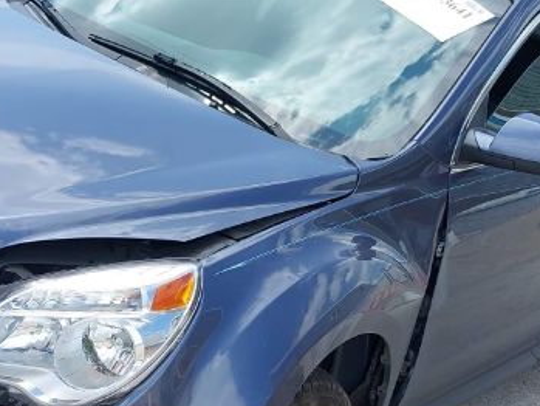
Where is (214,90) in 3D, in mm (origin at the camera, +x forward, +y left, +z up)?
(3174, 165, 331)

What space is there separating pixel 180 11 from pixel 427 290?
1.27m

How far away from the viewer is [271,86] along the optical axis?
3.24 metres

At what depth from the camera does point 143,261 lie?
2.46m

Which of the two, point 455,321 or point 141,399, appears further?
point 455,321

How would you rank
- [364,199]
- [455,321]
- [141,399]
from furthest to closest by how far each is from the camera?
[455,321] > [364,199] > [141,399]

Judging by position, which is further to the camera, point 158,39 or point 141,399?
point 158,39

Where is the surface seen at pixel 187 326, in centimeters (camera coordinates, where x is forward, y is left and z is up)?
(240, 19, -28)

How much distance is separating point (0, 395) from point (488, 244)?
176 cm

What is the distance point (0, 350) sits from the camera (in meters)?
2.33

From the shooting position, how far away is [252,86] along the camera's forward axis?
3.24 m

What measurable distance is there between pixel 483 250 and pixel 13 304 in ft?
5.48

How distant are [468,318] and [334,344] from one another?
91cm

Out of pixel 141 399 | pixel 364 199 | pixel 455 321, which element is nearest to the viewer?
pixel 141 399

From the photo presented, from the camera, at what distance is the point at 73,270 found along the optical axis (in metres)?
2.43

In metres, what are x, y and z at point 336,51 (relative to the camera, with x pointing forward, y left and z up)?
(3.36, -0.21, 0.47)

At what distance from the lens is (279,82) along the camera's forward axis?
3.25 m

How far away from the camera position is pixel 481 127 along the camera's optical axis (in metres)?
3.30

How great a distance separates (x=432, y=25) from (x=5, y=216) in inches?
64.3

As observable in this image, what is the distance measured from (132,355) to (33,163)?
1.89 feet

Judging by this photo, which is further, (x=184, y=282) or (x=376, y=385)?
(x=376, y=385)

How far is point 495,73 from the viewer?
3.34m

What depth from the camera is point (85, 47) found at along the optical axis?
3.40 metres
